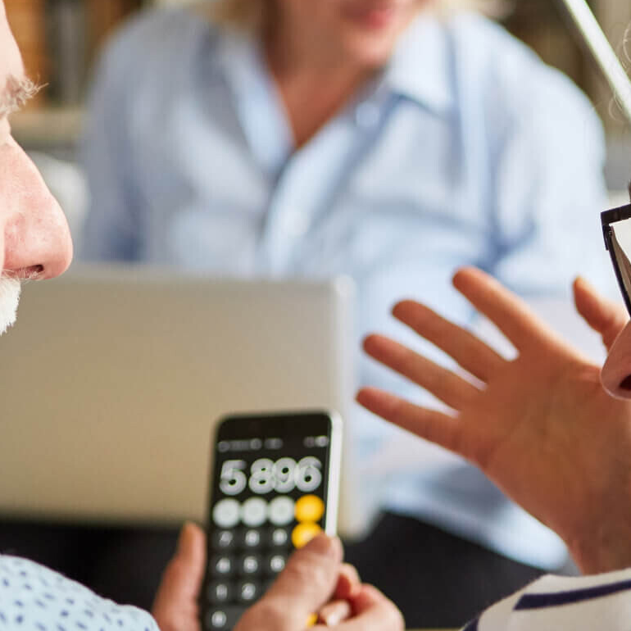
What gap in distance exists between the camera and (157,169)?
1919 mm

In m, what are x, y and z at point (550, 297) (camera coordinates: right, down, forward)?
(0.30, -0.02, 1.75)

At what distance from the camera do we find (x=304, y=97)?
1939 millimetres

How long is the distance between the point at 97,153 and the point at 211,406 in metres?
0.79

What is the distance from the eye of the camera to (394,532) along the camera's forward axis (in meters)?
1.50

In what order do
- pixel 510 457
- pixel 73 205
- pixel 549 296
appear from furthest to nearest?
pixel 73 205
pixel 549 296
pixel 510 457

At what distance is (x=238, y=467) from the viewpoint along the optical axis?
1.01 meters

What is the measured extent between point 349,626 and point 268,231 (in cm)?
107

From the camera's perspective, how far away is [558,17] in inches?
141

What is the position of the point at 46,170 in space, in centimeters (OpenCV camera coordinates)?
(-56, -30, 283)

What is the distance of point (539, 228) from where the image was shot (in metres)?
1.77

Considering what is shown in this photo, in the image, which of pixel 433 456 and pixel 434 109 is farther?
pixel 434 109

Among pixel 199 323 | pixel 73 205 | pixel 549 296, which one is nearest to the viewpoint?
pixel 199 323

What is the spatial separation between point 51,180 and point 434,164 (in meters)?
1.10

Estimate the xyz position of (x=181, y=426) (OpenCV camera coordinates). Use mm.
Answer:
(-130, 108, 1321)

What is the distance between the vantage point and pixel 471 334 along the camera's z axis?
1038mm

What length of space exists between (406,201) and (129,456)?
629mm

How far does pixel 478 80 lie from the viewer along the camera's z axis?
1853mm

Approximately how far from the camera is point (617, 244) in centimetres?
76

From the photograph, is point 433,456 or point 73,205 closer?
point 433,456

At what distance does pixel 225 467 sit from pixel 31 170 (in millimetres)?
397

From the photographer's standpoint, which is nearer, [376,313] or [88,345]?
[88,345]

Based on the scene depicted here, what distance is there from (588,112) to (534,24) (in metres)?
1.68
